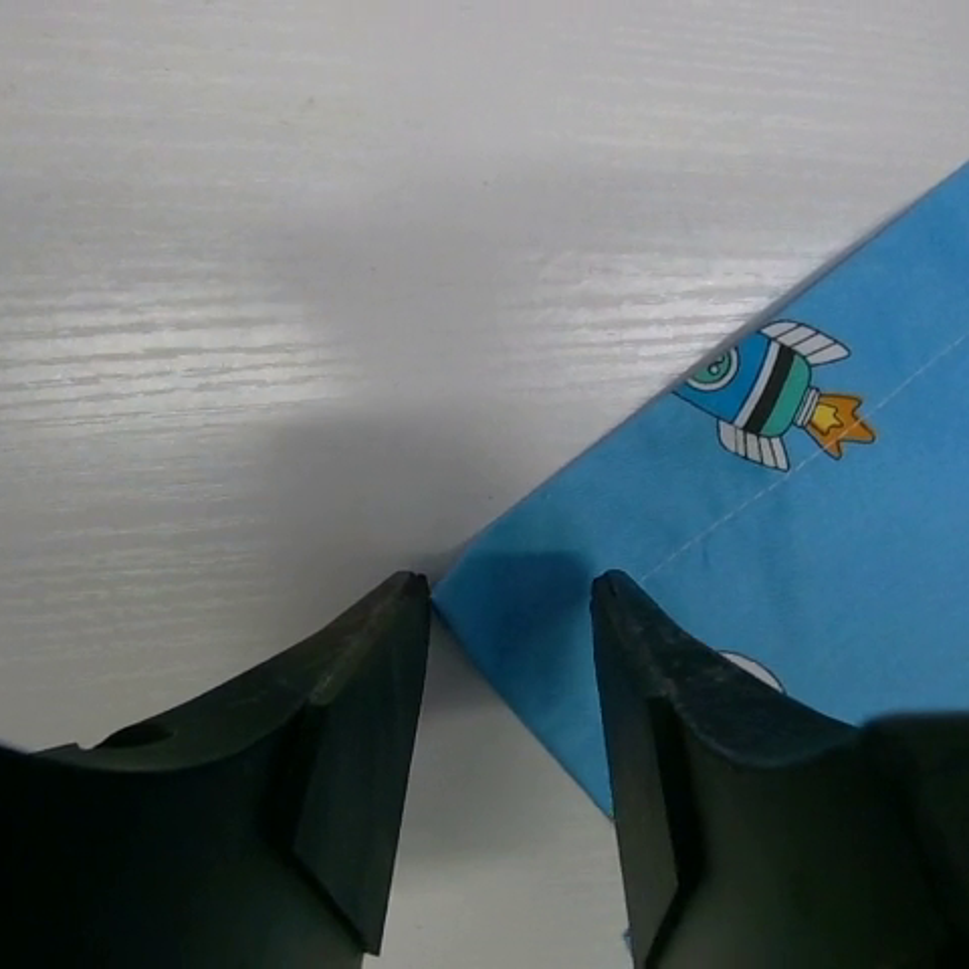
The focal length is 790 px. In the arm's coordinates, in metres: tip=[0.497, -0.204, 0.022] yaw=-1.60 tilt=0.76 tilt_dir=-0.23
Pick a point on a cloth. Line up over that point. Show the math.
Cloth: pixel (893, 465)
Going straight down, the gripper lands at: (503, 582)
Error right in the picture ≈ 0.075 m
Error up in the picture ≈ 0.020 m
Picture right, in the arm's axes = (cos(yaw), sin(yaw)) = (cos(-1.60), sin(-1.60)) = (-0.029, -1.000)
Picture up, in the arm's axes = (-sin(yaw), cos(yaw)) = (1.000, -0.029)
Move = error right · picture right + error up · picture up = 0.075 · (-0.029, -1.000) + 0.020 · (1.000, -0.029) = (0.018, -0.076) m
Target = tip + move = (0.497, -0.204) + (0.018, -0.076) = (0.515, -0.280) m
Distance to move = √(0.018² + (-0.076)²) = 0.078 m
Lined up before the move (within 0.02 m)? 0.078 ≥ 0.02, so no
